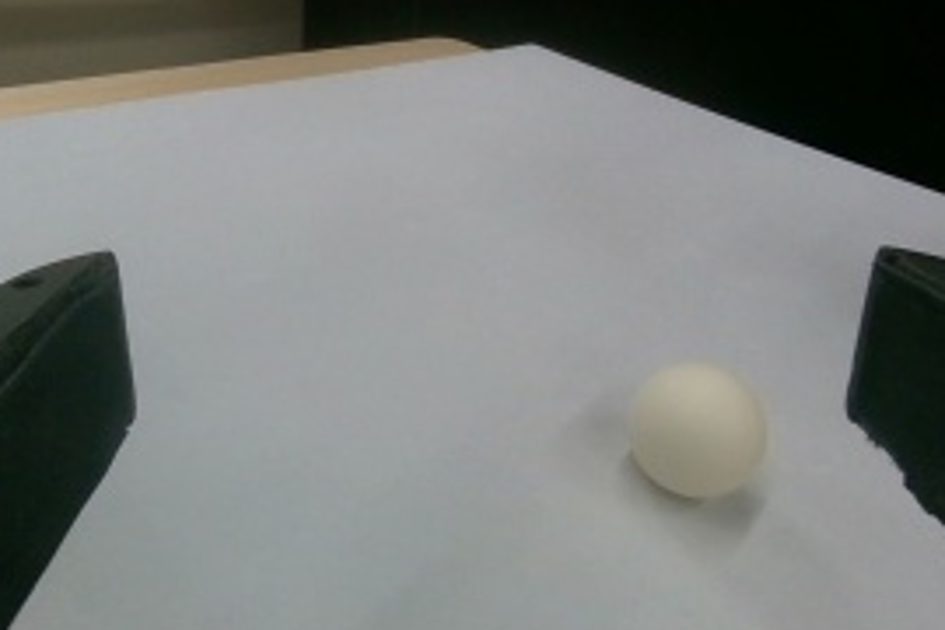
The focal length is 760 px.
Please work out how wide the white ball is. 3.7 cm
